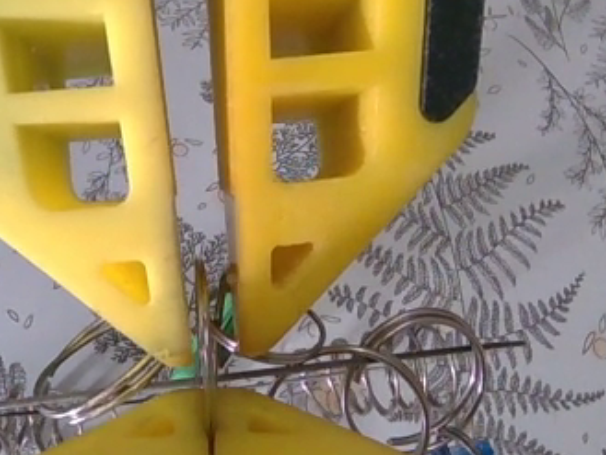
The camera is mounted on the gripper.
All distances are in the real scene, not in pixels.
How much is the distance from pixel 94,89 to pixel 168,59? Roughly is fine. Use a full sentence.
Going straight from pixel 94,89 to pixel 168,59 covers 22 cm.

Can you tell how far pixel 122,352 is from the camera? Roughly is fine. Use a full sentence.
Seen from the camera, pixel 122,352 lies at a depth of 23 cm.

what depth is pixel 538,446 at
Roughly is fine. Use a full sentence.
From the viewpoint of this photo, pixel 538,446 is 26 cm away.

From this vantage point, how far off is pixel 372,253? Roughly is fine. Use a full sentence.
Along the camera's viewing axis, pixel 372,253 is 27 cm out.

Please tell me the depth of pixel 94,89 as seen from the camera. Roughly is fine. Use a full sentence.
Pixel 94,89 is at a depth of 7 cm.

Which is the more distant of pixel 168,59 and pixel 87,15? Use a full sentence.
In terms of distance to the camera, between pixel 168,59 and pixel 87,15 the larger belongs to pixel 168,59.

distance from camera to pixel 214,205? Roughly is fine. Use a full sentence.
Pixel 214,205 sits 26 cm from the camera.

What distance is there between pixel 214,205 and pixel 87,15? Roughly is fine. Use a full sentence.
Going straight from pixel 214,205 to pixel 87,15 covers 20 cm.

